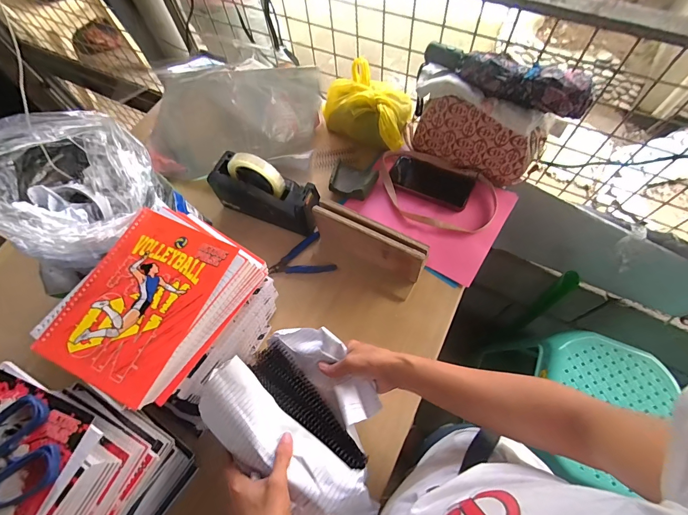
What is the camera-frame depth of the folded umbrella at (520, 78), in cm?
55.6
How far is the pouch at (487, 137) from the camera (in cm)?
63.7
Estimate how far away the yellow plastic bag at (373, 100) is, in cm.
71.0
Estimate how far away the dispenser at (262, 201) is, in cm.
62.8
